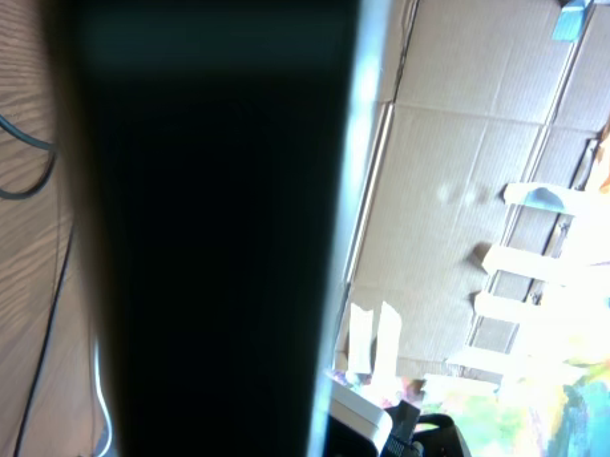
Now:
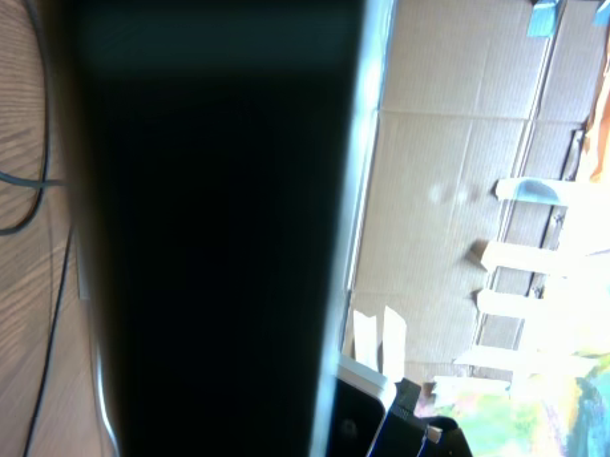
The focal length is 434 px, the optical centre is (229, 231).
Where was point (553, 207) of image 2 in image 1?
[559, 215]
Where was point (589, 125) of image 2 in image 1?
[604, 135]
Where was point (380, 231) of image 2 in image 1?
[385, 226]
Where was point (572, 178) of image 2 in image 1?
[581, 187]
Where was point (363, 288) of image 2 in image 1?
[362, 282]
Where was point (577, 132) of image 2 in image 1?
[591, 141]
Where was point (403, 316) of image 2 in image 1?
[399, 313]
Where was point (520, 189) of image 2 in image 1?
[528, 195]
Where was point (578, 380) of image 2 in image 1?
[566, 388]
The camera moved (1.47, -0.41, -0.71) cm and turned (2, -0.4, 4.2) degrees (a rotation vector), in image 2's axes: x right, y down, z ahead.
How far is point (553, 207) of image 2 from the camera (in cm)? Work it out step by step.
Match in image 1: (559, 215)
Lens distortion: small
With the camera's turn undone = (559, 215) rotated by (-2, 0.4, -4.2) degrees = (562, 206)
Parallax in x = 562 - 553 = 9 px, too small to triangulate
Depth by eye: about 94.7 cm
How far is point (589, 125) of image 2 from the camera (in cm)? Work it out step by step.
Match in image 1: (604, 135)
Lens distortion: small
With the camera's turn undone = (604, 135) rotated by (-2, 0.4, -4.2) degrees = (599, 123)
Parallax in x = 599 - 589 = 10 px
Pixels from centre = 599 - 229 = 370 px
Depth = (focal length * move right - pixels from centre * move ahead) / parallax = (434 * 1.47 - 370 * (-0.71)) / 10 = (637.98 - (-262.7)) / 10 = 900.68 / 10 = 90.1 cm
